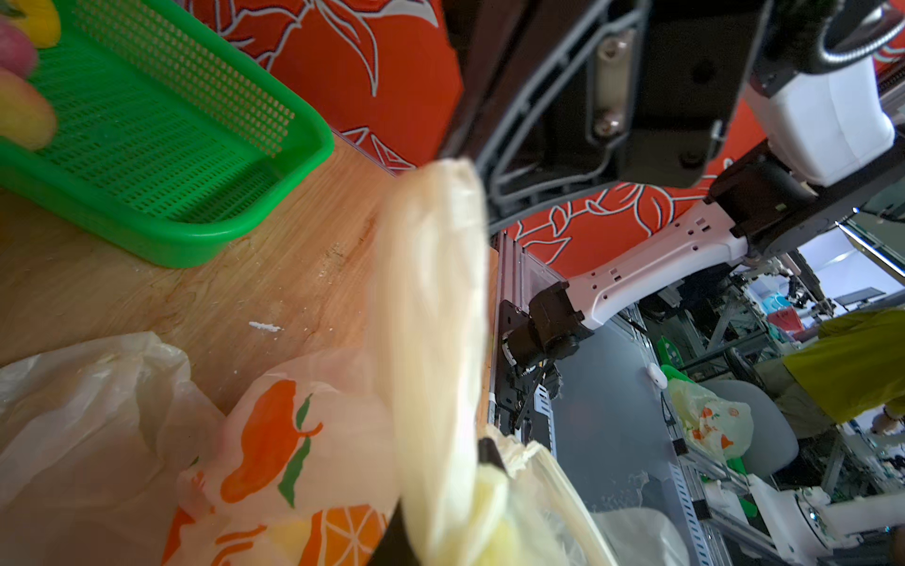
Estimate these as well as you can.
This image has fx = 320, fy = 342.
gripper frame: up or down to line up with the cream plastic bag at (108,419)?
down
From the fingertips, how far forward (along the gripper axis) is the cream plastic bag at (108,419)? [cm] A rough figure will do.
9 cm
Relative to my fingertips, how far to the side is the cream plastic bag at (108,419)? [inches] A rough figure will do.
left by 10 in
